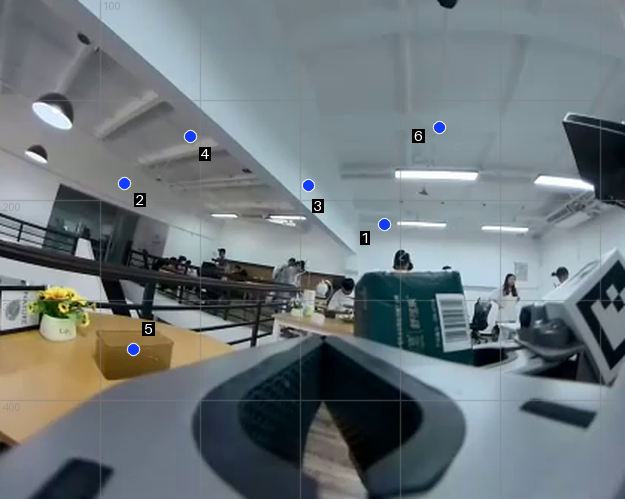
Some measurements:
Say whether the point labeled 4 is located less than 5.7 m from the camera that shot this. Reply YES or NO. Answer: YES
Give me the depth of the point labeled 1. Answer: 6.04 m
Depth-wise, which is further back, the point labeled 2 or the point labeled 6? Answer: the point labeled 2
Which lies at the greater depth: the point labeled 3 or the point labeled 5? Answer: the point labeled 3
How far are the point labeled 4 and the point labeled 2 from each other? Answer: 2.55 m
